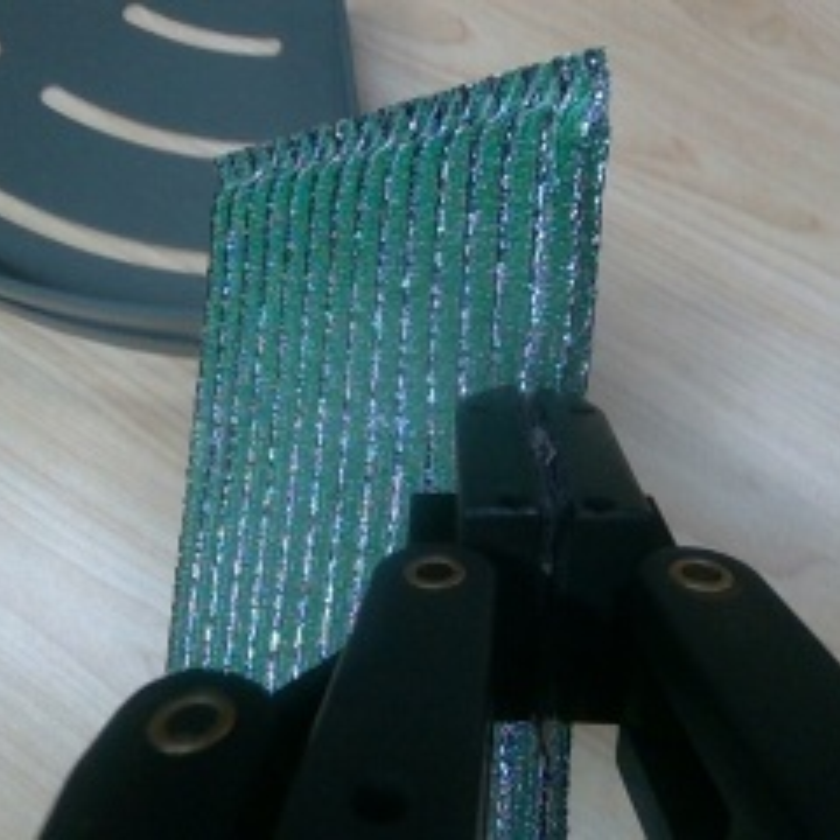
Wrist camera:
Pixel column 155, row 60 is 0.0 cm above the work surface.
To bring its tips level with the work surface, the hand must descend 11.6 cm.
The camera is 22.7 cm above the work surface.
